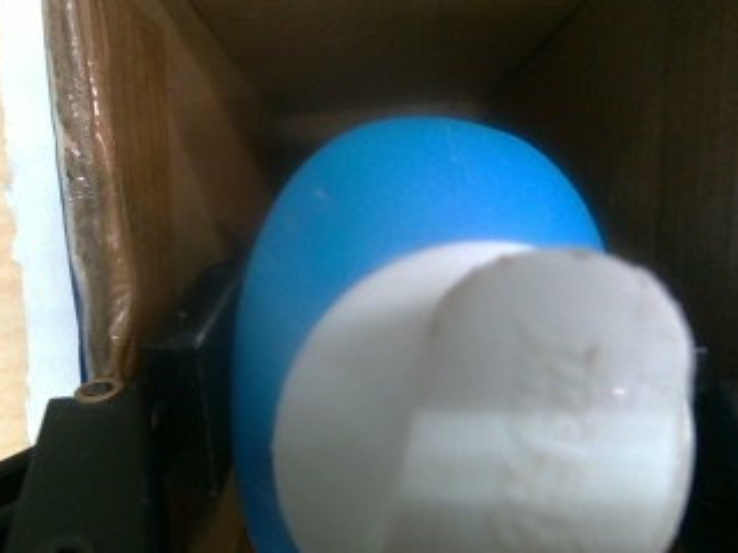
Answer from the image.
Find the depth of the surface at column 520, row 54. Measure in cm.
15.5 cm
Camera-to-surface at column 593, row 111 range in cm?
11.9 cm
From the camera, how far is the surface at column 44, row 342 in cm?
23.9 cm
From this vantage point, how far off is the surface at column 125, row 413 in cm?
6.1 cm
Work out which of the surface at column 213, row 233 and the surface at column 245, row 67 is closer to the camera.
The surface at column 213, row 233
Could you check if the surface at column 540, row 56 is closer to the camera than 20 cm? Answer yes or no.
Yes
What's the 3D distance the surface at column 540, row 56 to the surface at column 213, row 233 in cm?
11.1 cm
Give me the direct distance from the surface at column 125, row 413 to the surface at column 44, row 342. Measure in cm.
22.1 cm
